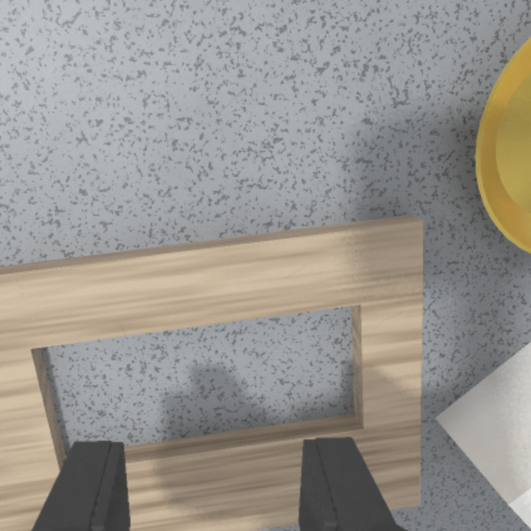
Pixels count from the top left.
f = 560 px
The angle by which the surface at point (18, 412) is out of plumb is 90°.
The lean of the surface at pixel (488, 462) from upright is 0°.
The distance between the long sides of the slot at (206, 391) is 5 cm.
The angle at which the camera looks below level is 71°.
